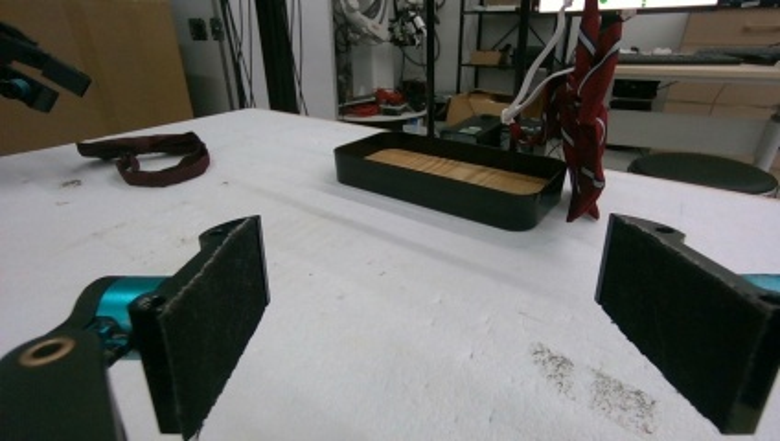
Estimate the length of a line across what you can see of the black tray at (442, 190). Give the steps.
True size ≈ 19.9 cm
Edges: (336, 159), (560, 199)
Apparent size = √((560 − 336)² + (199 − 159)²) = 228 px
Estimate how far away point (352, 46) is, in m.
2.985
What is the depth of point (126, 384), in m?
0.178
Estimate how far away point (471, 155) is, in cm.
39.8
